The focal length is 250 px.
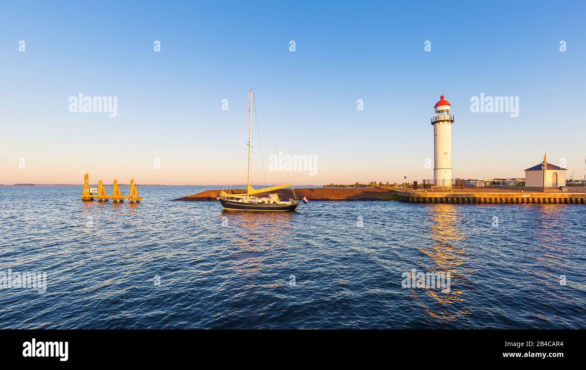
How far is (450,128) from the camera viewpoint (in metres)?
55.1

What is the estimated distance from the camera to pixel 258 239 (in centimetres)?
2297

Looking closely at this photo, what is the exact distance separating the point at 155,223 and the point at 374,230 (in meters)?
26.9

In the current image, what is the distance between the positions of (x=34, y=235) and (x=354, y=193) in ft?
205

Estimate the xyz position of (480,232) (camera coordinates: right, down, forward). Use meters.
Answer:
(18.62, 4.74, 24.86)

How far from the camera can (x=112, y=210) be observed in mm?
45125

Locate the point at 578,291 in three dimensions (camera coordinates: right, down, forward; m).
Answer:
(13.35, 5.00, 11.73)

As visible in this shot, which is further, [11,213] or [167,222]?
[11,213]

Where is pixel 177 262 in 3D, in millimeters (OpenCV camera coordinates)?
(-7539, 5046, 16406)

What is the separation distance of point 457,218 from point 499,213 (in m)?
9.86

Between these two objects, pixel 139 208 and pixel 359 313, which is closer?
pixel 359 313

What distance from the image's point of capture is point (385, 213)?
132ft

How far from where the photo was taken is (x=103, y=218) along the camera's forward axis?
3528cm

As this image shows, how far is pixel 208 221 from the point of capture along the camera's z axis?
33.8m

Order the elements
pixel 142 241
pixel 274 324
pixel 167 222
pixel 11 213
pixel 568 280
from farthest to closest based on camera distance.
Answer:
pixel 11 213 → pixel 167 222 → pixel 142 241 → pixel 568 280 → pixel 274 324

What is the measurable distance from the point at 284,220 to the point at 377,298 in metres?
24.0

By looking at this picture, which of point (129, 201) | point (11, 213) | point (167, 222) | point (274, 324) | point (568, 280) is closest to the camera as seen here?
point (274, 324)

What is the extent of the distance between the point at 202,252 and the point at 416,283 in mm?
14440

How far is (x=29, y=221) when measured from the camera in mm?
32375

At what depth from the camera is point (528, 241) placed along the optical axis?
70.0 ft

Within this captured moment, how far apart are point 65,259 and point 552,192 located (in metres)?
78.5

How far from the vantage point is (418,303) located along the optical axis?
10727 mm

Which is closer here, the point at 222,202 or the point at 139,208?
the point at 222,202
